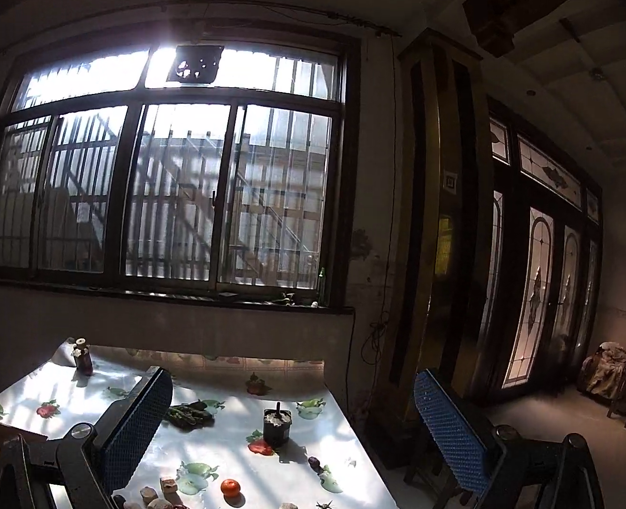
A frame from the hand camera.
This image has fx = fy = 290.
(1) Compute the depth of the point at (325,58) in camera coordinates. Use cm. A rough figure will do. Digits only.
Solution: 165
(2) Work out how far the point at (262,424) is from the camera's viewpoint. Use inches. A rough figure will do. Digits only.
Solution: 23
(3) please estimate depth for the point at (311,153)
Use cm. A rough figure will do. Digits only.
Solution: 164
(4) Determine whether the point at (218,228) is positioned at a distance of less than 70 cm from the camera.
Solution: no
